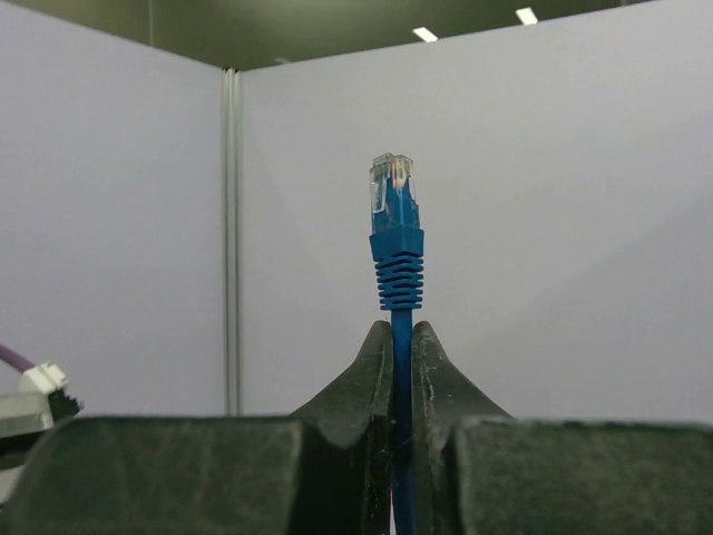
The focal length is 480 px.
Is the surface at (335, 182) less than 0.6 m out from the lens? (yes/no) No
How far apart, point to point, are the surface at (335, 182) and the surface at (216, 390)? 0.516 m
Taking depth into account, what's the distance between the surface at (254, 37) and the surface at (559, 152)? 2.142 m
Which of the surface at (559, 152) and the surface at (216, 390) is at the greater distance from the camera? The surface at (216, 390)
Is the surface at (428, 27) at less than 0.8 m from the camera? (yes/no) No
